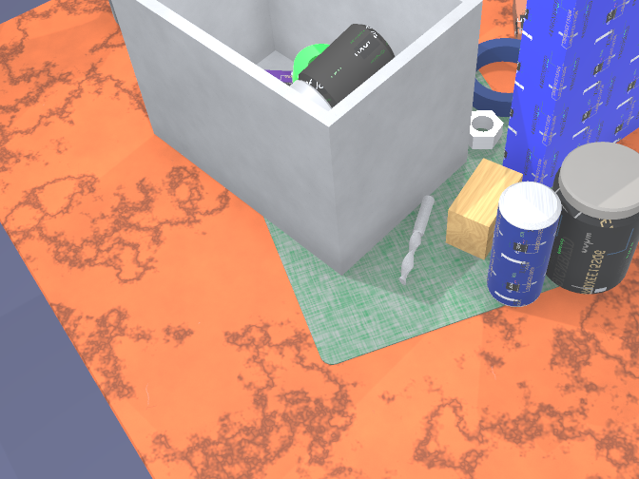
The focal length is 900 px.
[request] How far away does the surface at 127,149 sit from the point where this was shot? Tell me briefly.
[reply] The depth is 103 centimeters.
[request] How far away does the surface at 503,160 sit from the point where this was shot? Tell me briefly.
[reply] The depth is 96 centimeters.
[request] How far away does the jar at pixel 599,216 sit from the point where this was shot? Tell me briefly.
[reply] The depth is 78 centimeters.
